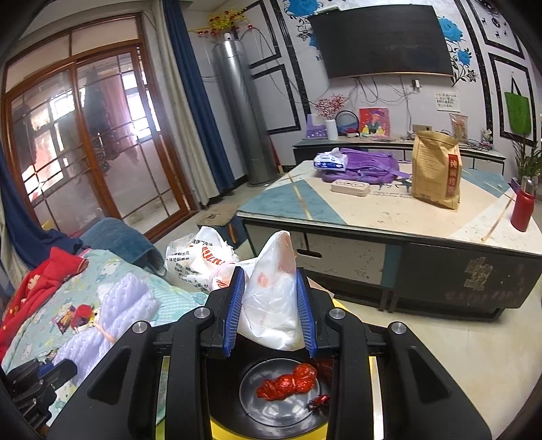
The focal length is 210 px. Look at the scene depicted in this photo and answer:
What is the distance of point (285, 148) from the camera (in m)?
2.399

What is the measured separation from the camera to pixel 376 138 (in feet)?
4.856

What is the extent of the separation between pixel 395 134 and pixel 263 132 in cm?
141.0

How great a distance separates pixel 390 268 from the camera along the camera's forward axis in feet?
1.939

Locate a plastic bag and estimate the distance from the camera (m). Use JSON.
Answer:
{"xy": [274, 291], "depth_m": 0.113}

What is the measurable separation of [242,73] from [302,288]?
240.6 centimetres

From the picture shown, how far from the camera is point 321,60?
5.094 ft

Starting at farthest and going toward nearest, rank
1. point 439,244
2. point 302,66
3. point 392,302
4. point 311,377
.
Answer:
point 302,66
point 392,302
point 439,244
point 311,377

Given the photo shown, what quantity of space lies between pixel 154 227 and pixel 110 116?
1.268 metres

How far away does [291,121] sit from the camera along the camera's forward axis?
7.073 feet

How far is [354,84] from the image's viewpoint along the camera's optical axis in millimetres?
1521

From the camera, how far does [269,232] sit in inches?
32.77

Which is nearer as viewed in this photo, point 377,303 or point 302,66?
point 377,303

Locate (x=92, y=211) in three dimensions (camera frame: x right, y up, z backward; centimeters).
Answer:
(-163.1, 9.9, -139.7)

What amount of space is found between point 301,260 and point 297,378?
1.732 ft

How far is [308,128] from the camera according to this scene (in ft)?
6.554

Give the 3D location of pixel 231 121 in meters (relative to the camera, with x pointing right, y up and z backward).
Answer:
(-0.460, 1.235, -2.298)

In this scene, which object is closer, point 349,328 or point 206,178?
point 349,328
